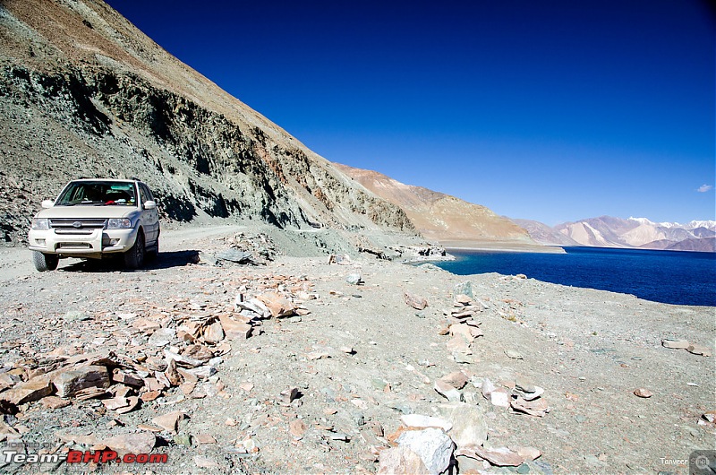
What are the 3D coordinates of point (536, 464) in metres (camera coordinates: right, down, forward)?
(2.03, 2.58, 4.39)

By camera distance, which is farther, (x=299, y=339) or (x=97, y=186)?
(x=97, y=186)

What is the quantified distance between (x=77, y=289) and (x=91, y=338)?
3.05m

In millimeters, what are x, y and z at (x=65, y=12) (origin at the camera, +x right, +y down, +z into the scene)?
(-36384, -28026, 48031)

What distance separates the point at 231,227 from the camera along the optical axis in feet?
95.5

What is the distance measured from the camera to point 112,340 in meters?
5.04

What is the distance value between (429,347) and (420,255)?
210 feet

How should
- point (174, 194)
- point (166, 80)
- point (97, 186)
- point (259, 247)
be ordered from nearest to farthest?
point (97, 186) < point (259, 247) < point (174, 194) < point (166, 80)

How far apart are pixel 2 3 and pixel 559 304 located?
5075 cm

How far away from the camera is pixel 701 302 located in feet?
98.9

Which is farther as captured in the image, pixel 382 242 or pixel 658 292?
pixel 382 242

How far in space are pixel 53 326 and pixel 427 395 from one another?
17.3 ft

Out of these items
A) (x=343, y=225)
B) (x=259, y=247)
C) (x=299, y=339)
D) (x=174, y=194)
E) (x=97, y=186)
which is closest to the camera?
(x=299, y=339)

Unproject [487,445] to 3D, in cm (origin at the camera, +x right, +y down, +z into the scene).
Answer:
(150, 241, 447)

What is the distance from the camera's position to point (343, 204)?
73125mm

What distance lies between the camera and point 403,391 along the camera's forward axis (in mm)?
5516

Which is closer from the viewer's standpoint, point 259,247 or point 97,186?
point 97,186

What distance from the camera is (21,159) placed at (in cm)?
2084

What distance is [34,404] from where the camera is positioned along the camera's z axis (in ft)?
11.0

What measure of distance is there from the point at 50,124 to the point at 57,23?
23340 millimetres

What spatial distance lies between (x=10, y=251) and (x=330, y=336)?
44.6 ft

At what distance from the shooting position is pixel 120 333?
17.3 ft

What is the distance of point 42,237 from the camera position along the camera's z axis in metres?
8.69
